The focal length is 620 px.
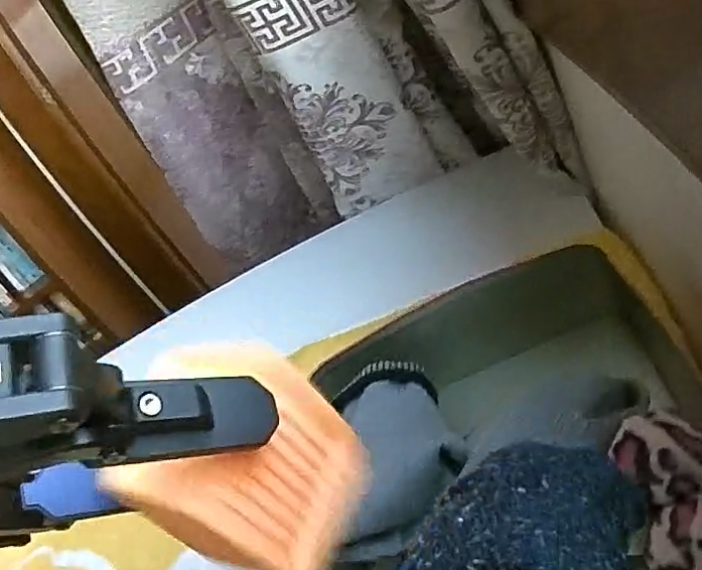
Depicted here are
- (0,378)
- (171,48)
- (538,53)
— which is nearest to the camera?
(0,378)

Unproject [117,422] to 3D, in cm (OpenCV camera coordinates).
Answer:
(-5.2, 2.7, 12.6)

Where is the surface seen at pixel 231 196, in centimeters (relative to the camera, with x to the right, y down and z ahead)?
(-13.5, -10.0, 67.9)

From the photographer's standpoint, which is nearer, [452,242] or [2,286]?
[452,242]

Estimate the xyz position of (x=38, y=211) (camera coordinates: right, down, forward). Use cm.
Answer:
(-82.2, -22.3, 146.9)

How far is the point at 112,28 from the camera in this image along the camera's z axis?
0.531m

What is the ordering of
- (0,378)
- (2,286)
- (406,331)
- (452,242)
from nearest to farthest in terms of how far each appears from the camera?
1. (0,378)
2. (406,331)
3. (452,242)
4. (2,286)

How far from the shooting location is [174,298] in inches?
71.42

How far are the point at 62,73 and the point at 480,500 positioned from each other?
174.9 centimetres

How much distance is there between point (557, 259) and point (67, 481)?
0.825 feet

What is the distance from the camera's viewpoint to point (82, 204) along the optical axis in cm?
160.0

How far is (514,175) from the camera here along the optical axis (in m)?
0.510

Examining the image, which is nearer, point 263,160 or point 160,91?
point 160,91

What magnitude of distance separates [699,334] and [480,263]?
7.29 inches

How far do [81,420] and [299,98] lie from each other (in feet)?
1.407

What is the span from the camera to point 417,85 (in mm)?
511

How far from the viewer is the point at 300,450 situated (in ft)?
0.571

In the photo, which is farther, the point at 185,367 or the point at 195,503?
the point at 185,367

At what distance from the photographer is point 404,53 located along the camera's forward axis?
0.493 metres

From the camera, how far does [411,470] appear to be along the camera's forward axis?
0.876 feet

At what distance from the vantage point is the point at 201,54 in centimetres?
60.0

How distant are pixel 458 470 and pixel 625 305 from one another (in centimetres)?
12.3

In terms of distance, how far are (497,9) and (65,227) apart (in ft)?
4.820
